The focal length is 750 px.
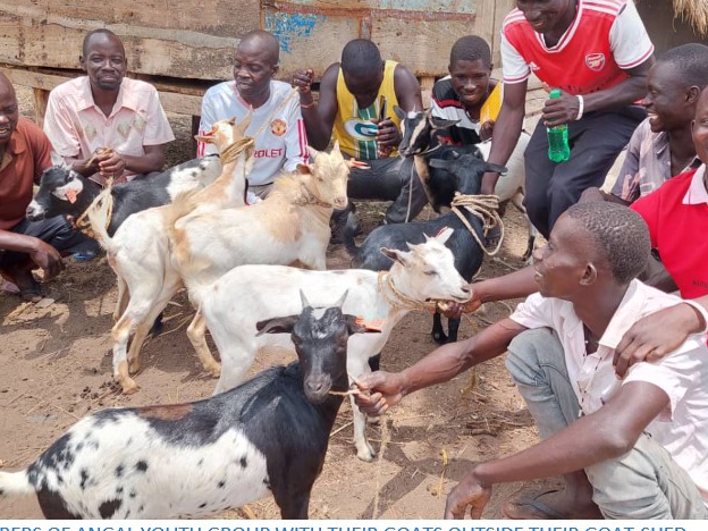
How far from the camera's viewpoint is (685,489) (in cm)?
274

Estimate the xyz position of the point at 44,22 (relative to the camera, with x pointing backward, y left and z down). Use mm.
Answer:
(-7079, 2922, -2300)

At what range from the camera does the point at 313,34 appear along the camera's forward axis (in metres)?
6.76

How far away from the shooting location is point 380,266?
4.73 metres

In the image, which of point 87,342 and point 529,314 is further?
point 87,342

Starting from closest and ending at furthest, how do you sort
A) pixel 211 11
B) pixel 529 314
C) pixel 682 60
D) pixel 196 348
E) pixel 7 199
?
1. pixel 529 314
2. pixel 682 60
3. pixel 196 348
4. pixel 7 199
5. pixel 211 11

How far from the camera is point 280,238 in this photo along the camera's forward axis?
5.03 metres

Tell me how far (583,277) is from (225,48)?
4.89 m

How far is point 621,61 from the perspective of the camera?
4.65m

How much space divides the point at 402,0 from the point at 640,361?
5.06 m

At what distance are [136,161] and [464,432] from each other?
11.1 ft

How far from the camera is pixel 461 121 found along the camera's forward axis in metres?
6.52

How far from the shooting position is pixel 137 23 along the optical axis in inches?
270

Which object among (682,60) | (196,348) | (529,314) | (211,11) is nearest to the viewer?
(529,314)

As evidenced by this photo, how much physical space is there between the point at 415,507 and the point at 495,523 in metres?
0.92

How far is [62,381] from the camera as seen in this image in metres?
4.78

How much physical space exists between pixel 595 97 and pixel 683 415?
2.45 metres

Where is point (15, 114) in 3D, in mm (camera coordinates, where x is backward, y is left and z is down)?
(-5297, 2392, -1070)

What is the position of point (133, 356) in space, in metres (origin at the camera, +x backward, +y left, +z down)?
(-4.86, 1.43, 0.59)

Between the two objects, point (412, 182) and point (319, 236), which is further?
point (412, 182)

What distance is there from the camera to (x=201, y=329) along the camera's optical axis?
4639 millimetres

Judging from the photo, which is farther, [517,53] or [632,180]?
[517,53]

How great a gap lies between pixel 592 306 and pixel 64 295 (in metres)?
4.41
